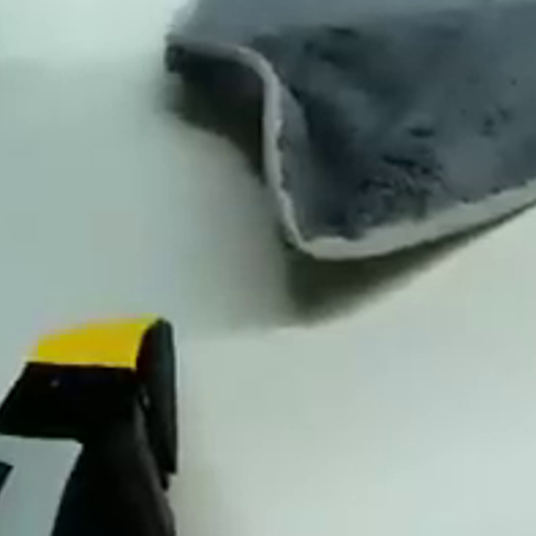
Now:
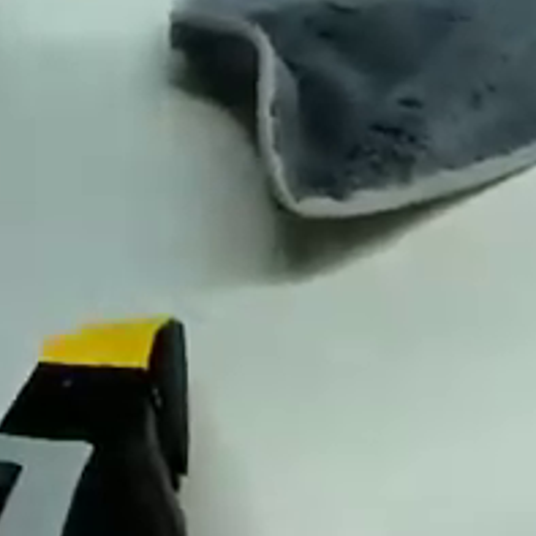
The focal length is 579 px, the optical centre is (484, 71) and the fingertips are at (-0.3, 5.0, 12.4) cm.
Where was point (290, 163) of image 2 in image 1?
[299, 199]
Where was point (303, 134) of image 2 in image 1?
[311, 168]
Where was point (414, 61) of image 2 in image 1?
[420, 84]
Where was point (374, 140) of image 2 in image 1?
[386, 172]
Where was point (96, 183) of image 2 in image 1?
[91, 217]
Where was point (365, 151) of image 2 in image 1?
[377, 184]
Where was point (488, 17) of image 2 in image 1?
[496, 38]
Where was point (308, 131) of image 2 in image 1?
[317, 165]
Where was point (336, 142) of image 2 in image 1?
[346, 176]
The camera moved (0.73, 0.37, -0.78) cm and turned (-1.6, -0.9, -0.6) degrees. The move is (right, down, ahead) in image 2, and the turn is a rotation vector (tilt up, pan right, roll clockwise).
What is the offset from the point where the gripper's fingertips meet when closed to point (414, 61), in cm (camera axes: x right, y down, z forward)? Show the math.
Same point in image 1: (420, 84)
Lens distortion: small
Without the rotation = (420, 84) rotated by (1.6, 0.9, 0.6) degrees = (429, 67)
Disparity in x = 429 - 414 = 15 px
Pixels from centre = 429 - 484 = -55 px
Depth = (focal length · move right - pixels from centre · move ahead) / disparity = (579 · 0.73 - (-55) · (-0.78)) / 15 = (422.67 - 42.9) / 15 = 379.77 / 15 = 25.3 cm
Right of the camera = (x - centre x) · depth / focal length = (414 - 484) · 25.3 / 579 = -3.1 cm
Down from the camera = (y - centre y) · depth / focal length = (61 - 71) · 25.3 / 579 = -0.4 cm
Offset = (right, down, depth) - fingertips = (-3.1, -0.4, 25.3) - (-0.3, 5.0, 12.4) = (-2.8, -5.4, 12.9) cm
Would closing now pinch that exact spot? no
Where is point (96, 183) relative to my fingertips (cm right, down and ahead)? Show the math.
Same point in image 1: (91, 217)
Lens distortion: too large to triangulate
Estimated depth ≈ 17.7 cm
Right of the camera ≈ -14.4 cm
Down from the camera ≈ 4.2 cm
Offset = (right, down, depth) - fingertips = (-14.4, 4.2, 17.7) - (-0.3, 5.0, 12.4) = (-14.1, -0.8, 5.3) cm
Would closing now pinch that exact spot? no
